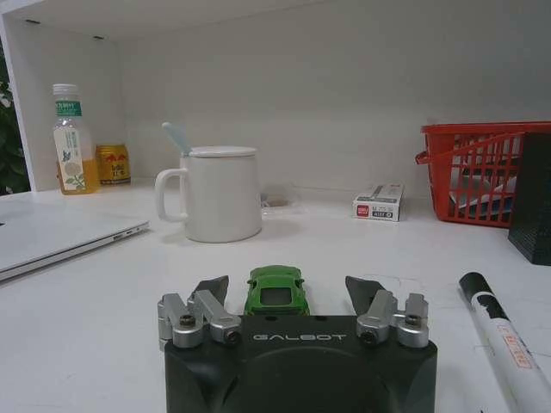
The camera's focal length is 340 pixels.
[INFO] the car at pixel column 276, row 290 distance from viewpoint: 0.205 meters
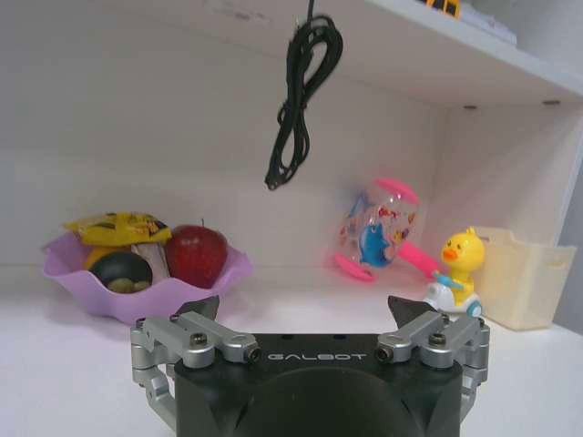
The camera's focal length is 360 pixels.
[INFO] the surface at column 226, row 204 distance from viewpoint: 0.565 meters
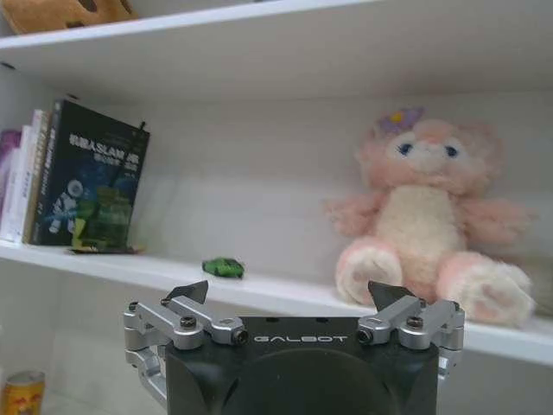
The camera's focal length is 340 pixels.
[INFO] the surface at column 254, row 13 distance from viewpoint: 0.407 meters
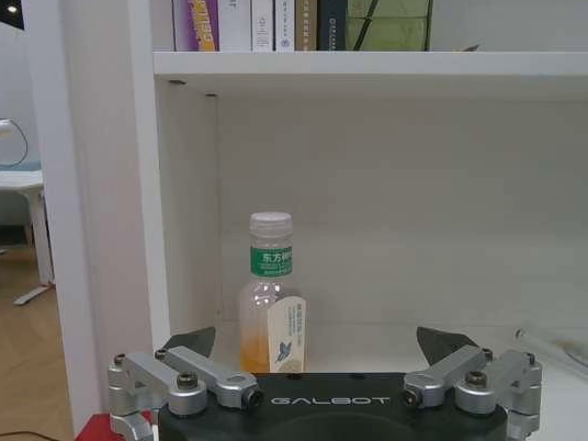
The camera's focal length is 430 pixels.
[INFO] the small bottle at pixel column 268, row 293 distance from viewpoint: 0.406 meters
